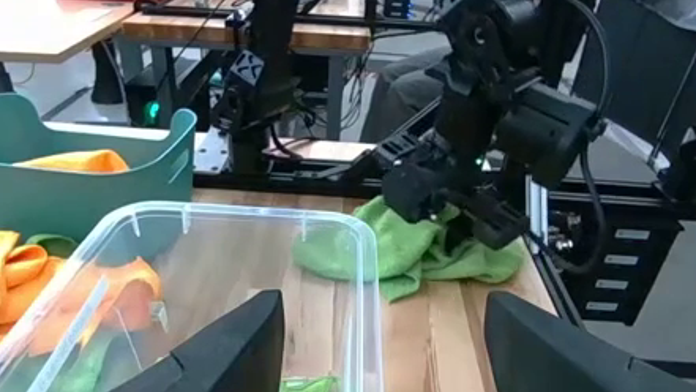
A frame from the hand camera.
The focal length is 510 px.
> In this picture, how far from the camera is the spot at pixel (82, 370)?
About 307 mm
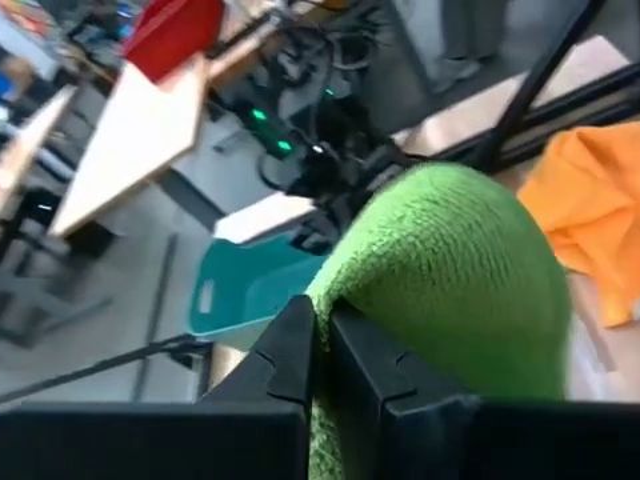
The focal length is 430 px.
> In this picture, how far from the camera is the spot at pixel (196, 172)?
About 3200 mm
